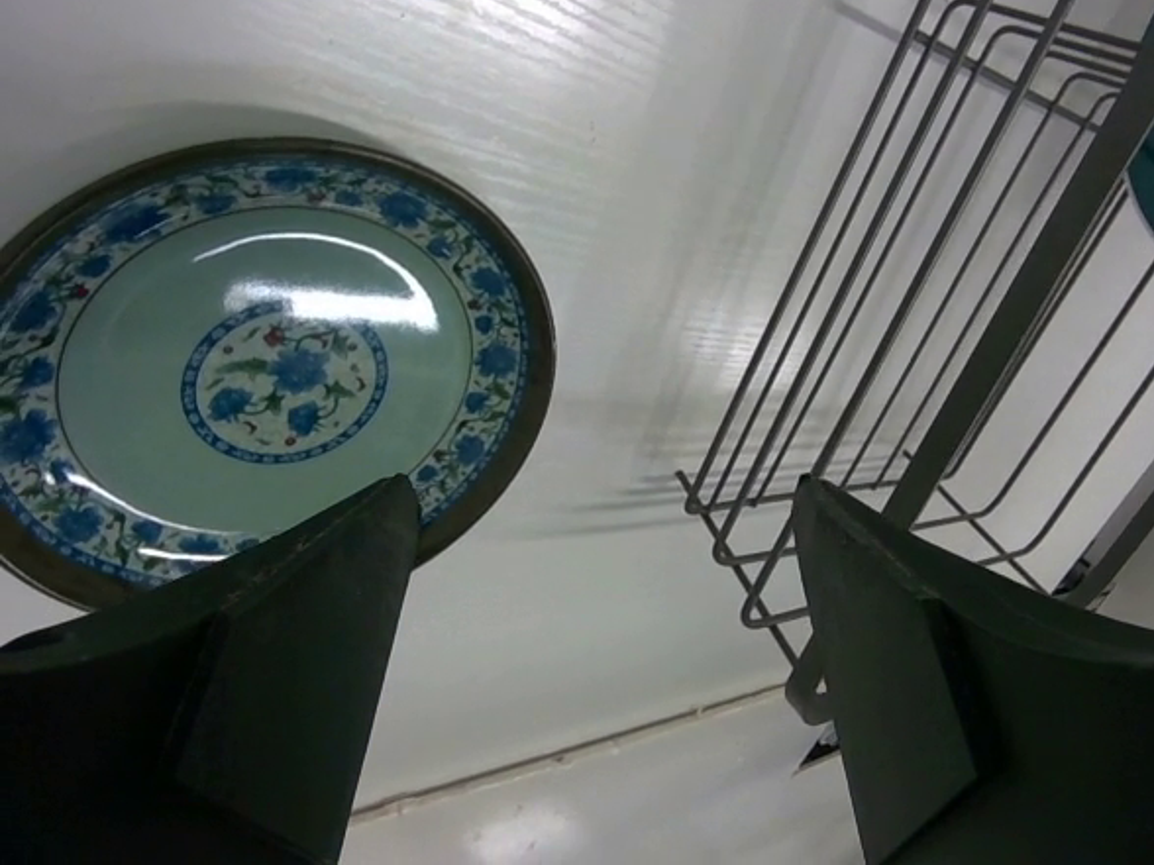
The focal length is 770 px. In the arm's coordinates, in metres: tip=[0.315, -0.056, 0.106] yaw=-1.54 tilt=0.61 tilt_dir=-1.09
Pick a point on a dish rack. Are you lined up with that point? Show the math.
Dish rack: pixel (988, 356)
Going straight down, the gripper lands at: (421, 289)
Offset right in the image ≈ 0.114 m
Offset up in the image ≈ -0.007 m
Image right, in the arm's axes = (cos(yaw), sin(yaw)) = (cos(-1.54), sin(-1.54)) = (0.031, -1.000)
Image up, in the arm's axes = (-sin(yaw), cos(yaw)) = (1.000, 0.031)
Move = offset right * image right + offset up * image up = 0.114 * (0.031, -1.000) + (-0.007) * (1.000, 0.031) = (-0.003, -0.114) m
Target = tip + move = (0.315, -0.056) + (-0.003, -0.114) = (0.312, -0.170) m
Distance to move = sqrt((-0.003)^2 + (-0.114)^2) = 0.114 m
Lined up (within 0.02 m)? 0.114 >= 0.02, so no
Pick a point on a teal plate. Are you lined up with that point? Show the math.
Teal plate: pixel (260, 326)
Going straight down, the gripper lands at: (421, 289)
Offset right in the image ≈ -0.043 m
Offset up in the image ≈ 0.000 m
Image right, in the arm's axes = (cos(yaw), sin(yaw)) = (cos(-1.54), sin(-1.54)) = (0.031, -1.000)
Image up, in the arm's axes = (-sin(yaw), cos(yaw)) = (1.000, 0.031)
Move = offset right * image right + offset up * image up = -0.043 * (0.031, -1.000) + 0.000 * (1.000, 0.031) = (-0.001, 0.043) m
Target = tip + move = (0.315, -0.056) + (-0.001, 0.043) = (0.314, -0.013) m
Distance to move = sqrt((-0.001)^2 + 0.043^2) = 0.043 m
Lined up (within 0.02 m)? 0.043 >= 0.02, so no
